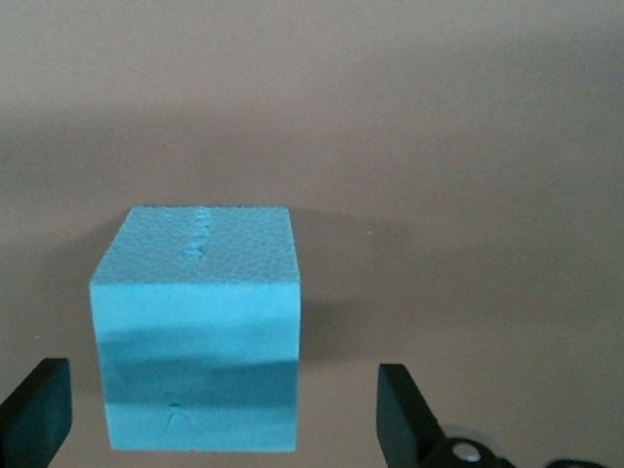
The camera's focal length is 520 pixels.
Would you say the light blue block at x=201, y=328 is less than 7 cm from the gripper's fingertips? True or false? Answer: True
